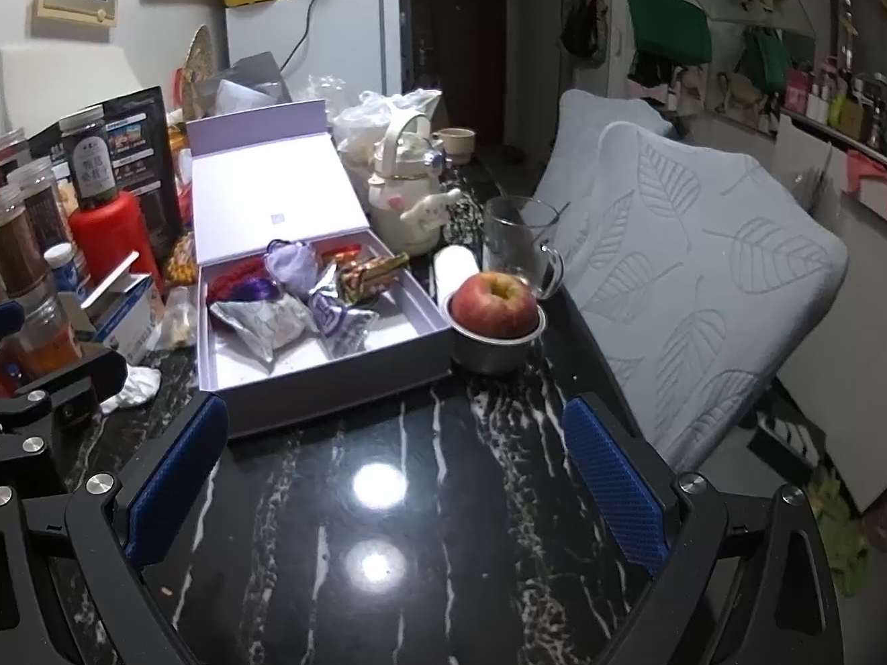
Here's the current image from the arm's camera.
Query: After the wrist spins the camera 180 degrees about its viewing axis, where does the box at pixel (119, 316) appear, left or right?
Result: right
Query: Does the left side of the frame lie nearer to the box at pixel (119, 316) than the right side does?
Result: yes
